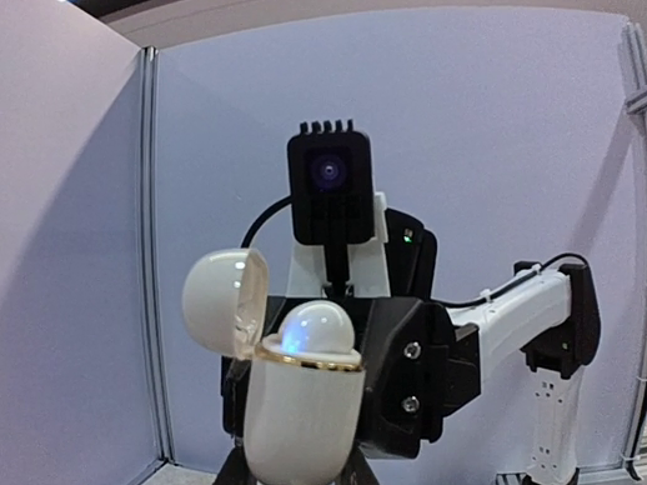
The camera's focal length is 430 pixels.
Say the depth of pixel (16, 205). About 0.523 meters from the camera.
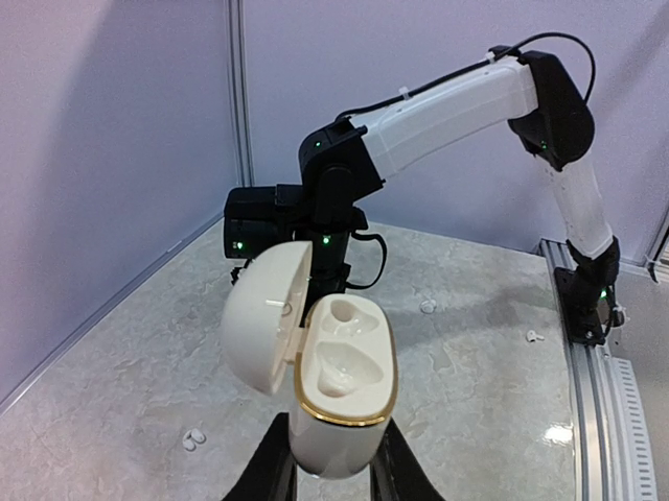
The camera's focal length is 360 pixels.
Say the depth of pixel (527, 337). About 0.467 meters from the camera.
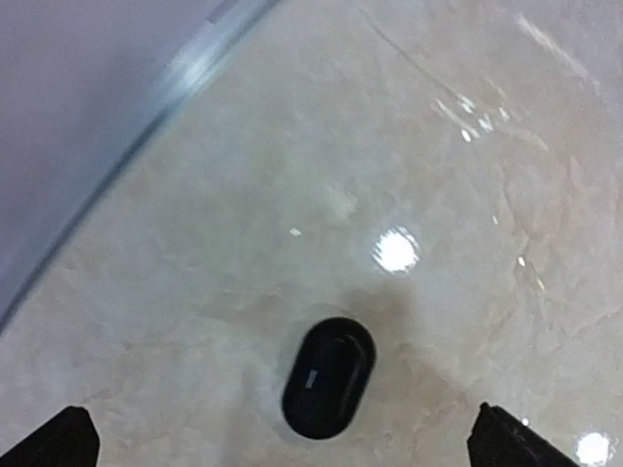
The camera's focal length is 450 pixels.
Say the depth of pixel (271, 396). About 0.247 meters from the camera.
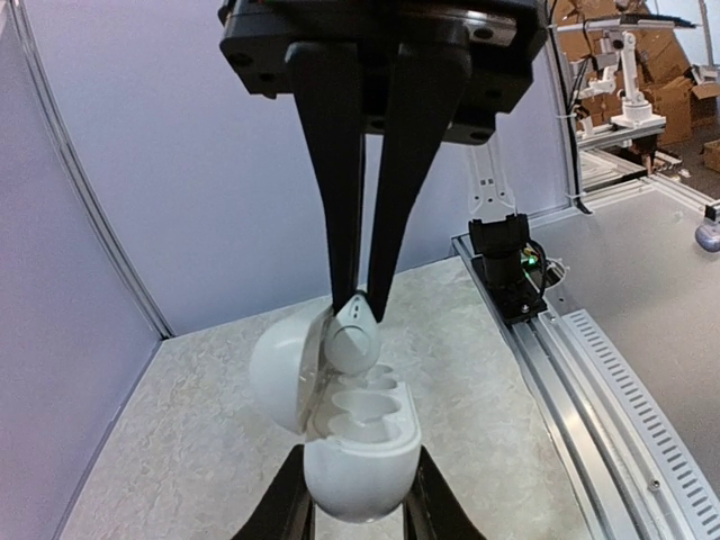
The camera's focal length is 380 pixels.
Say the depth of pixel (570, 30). About 0.626 meters from the camera.
